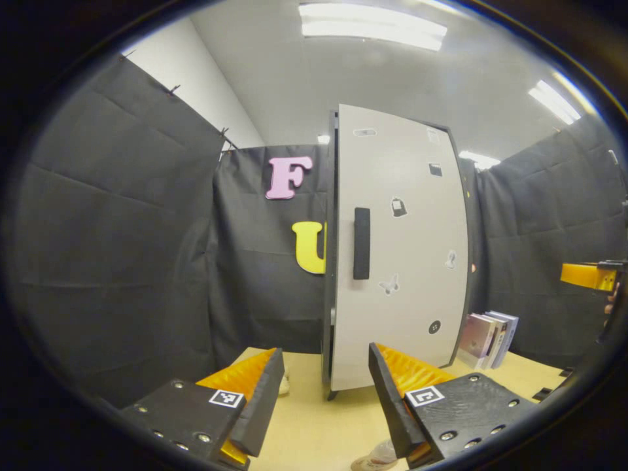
Q1. Please report the distance between the lens and the point at column 390, row 94. [centimetres] Just the number.
A1. 180.2

Q2. Please report the distance between the lens and the point at column 239, row 127. [centimetres] Just the number.
A2. 219.9

Q3. Please report the distance between the lens and the point at column 215, row 101. [centimetres] Just the number.
A3. 154.1

Q4. Please report the distance between the lens and the point at column 288, row 322. [centimetres] Just the number.
A4. 99.4

Q5. Please report the distance between the lens and the point at column 430, row 235. [centimetres] Just the number.
A5. 40.3

Q6. Please report the distance between the lens and the point at column 229, row 209. [centimetres] Just the number.
A6. 117.9

Q7. need distance the point at column 239, row 127 to the point at column 229, row 209
[centimetres] Just the number.
A7. 176.8

